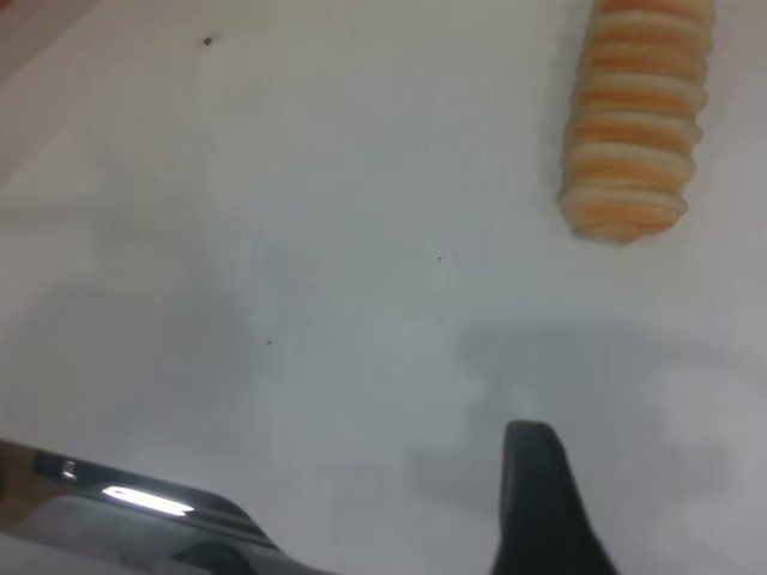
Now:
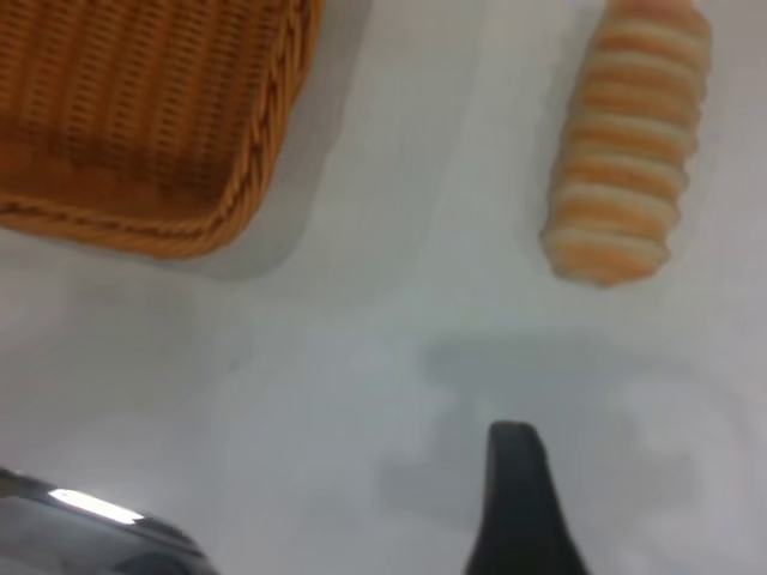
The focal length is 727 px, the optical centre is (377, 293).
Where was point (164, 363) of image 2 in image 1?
[201, 356]
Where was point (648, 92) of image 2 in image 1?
[654, 48]
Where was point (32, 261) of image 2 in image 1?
[66, 268]
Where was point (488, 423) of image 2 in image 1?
[521, 389]
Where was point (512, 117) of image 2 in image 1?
[520, 87]
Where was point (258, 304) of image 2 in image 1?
[286, 292]
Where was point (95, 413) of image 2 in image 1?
[138, 410]
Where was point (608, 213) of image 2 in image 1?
[624, 171]
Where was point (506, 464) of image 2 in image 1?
on the gripper
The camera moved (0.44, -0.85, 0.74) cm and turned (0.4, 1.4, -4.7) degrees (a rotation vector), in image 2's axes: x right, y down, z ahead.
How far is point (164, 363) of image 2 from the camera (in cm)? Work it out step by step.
In image 1: (201, 356)
Lens distortion: small
Corrected for the turn = (201, 356) rotated by (-0.4, -1.4, 4.7) degrees = (177, 346)
Disparity in y = 346 − 363 = -17 px
Pixels from centre = 346 − 293 = 53 px
Depth = (focal length × move down − pixels from centre × move ahead) ÷ disparity = (727 × (-0.85) − 53 × 0.74) ÷ (-17) = (-617.95 − 39.22) ÷ (-17) = -657.17 ÷ (-17) = 38.7 cm
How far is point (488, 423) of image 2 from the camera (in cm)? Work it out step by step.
In image 1: (521, 389)
Lens distortion: small
Corrected for the turn = (521, 389) rotated by (-0.4, -1.4, 4.7) degrees = (494, 404)
Disparity in y = 404 − 423 = -19 px
Pixels from centre = 404 − 293 = 111 px
Depth = (focal length × move down − pixels from centre × move ahead) ÷ disparity = (727 × (-0.85) − 111 × 0.74) ÷ (-19) = (-617.95 − 82.14) ÷ (-19) = -700.09 ÷ (-19) = 36.8 cm
